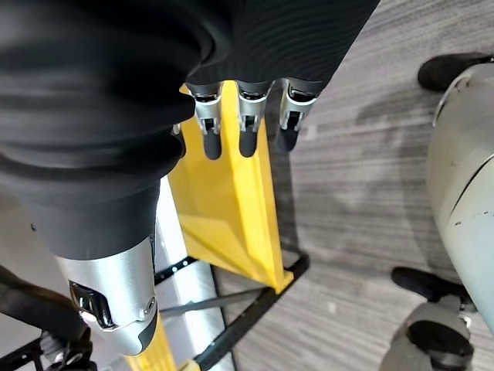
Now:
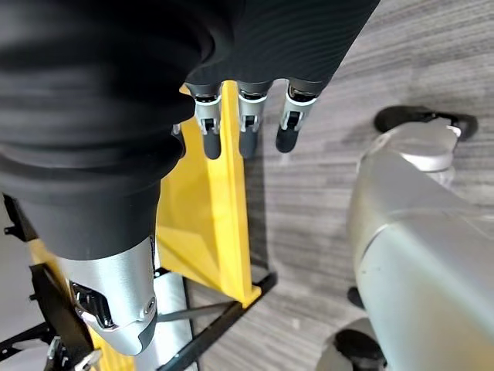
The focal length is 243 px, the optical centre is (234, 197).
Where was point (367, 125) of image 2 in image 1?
[409, 82]
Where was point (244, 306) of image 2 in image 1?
[277, 292]
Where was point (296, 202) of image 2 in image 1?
[327, 179]
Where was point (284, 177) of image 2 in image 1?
[312, 152]
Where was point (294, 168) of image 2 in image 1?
[323, 141]
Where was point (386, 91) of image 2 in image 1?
[430, 39]
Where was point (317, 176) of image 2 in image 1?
[350, 148]
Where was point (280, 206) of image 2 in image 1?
[309, 185]
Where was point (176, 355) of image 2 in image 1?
[212, 343]
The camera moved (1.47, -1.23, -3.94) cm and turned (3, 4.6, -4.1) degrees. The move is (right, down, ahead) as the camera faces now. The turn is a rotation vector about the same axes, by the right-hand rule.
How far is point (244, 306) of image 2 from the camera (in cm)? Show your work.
Same point in image 1: (277, 292)
Lens distortion: small
Corrected for the turn = (277, 292) rotated by (-3, -4.6, 4.1) degrees = (250, 308)
Shift in x = 250 - 244 = 6 px, too small to triangulate
Depth by eye: about 64.4 cm
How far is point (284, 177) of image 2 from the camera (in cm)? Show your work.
Same point in image 1: (312, 152)
Lens distortion: small
Corrected for the turn = (312, 152) rotated by (-3, -4.6, 4.1) degrees = (293, 171)
Shift in x = 293 - 284 = 9 px, too small to triangulate
Depth by eye: about 68.0 cm
